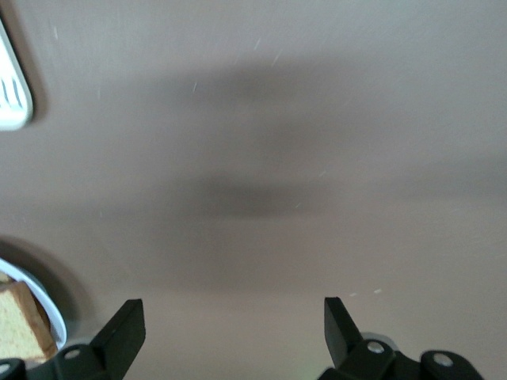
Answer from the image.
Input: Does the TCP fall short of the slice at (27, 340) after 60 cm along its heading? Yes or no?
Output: No
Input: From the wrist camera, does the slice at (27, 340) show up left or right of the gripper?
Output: I'm going with left.
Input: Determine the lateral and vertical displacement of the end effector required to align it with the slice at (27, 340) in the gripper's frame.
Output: Go 31.6 cm left and 18.6 cm down.
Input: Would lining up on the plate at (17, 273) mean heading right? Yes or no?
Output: No
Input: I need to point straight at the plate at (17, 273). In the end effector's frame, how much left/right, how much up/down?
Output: Move the gripper 29.9 cm left and 7.5 cm down.
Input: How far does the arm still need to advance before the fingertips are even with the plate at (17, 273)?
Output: 22.9 cm forward.
